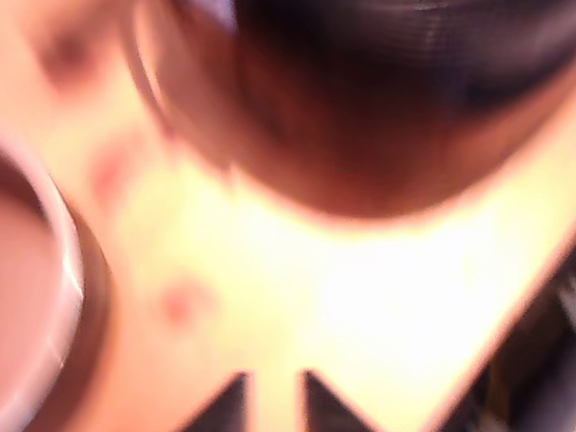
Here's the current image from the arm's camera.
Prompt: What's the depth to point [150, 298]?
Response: 38.1 centimetres.

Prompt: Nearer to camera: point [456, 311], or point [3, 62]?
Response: Point [456, 311].

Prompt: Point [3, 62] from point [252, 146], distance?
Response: 18.2 centimetres.

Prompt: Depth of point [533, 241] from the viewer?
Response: 38.0 centimetres.

